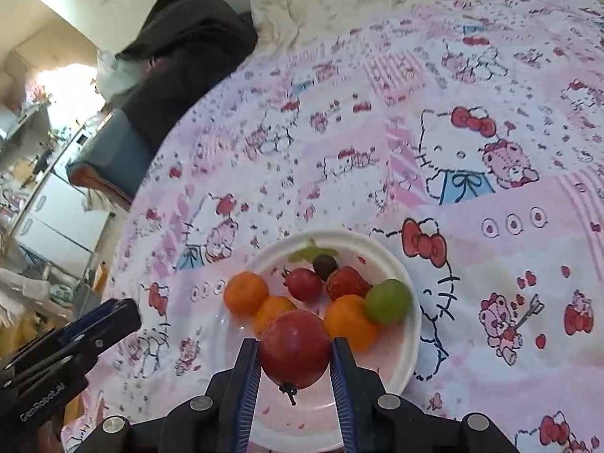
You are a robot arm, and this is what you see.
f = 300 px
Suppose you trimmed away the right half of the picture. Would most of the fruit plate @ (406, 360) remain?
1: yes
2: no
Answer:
2
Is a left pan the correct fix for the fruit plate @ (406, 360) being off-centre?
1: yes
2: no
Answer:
2
